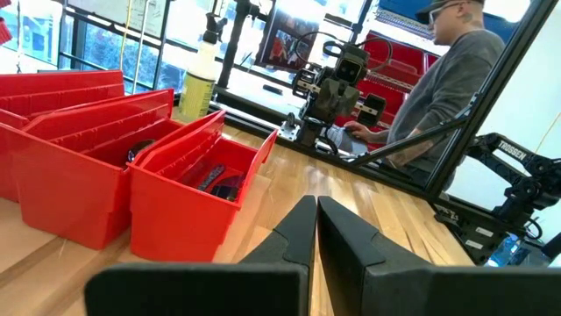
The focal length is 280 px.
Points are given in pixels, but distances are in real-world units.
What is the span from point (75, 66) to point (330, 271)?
4.38m

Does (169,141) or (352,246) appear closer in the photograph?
(352,246)

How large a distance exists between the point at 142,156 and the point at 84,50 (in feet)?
13.12

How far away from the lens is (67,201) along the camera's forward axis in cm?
25.3

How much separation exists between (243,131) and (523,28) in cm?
68.4

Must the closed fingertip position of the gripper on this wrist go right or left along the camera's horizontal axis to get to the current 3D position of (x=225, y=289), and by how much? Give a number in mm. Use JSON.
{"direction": "left", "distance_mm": 17}

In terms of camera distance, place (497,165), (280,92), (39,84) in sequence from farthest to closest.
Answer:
(280,92) > (497,165) > (39,84)

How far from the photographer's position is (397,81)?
2.65m

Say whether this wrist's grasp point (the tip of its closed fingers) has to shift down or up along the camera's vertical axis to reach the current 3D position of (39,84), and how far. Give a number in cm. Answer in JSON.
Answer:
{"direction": "up", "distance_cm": 11.4}

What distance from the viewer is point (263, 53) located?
112.3cm

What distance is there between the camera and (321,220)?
0.289 feet

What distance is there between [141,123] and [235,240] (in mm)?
230

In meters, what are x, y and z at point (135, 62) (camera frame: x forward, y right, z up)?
(3.252, -1.705, 1.131)

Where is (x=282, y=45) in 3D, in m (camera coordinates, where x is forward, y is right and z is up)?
(1.242, -0.002, 0.507)

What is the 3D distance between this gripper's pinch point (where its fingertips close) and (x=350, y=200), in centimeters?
49.8

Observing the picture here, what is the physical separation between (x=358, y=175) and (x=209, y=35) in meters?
0.50

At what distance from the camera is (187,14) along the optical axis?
120.54 inches

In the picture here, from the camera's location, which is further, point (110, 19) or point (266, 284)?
point (110, 19)

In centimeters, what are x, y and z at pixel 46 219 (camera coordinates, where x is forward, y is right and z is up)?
(26.4, -22.2, -5.5)

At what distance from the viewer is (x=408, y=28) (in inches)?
101.97

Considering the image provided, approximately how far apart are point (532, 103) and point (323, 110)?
2.78 metres

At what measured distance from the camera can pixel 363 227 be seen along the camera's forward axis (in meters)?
0.08

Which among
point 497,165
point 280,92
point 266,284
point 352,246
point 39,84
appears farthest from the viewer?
point 280,92

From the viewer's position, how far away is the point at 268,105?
4.055 feet

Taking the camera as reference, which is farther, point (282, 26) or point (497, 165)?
point (282, 26)

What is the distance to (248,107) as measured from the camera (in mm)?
1232

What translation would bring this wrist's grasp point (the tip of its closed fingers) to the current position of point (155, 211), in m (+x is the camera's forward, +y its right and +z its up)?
(0.145, -0.125, -0.027)
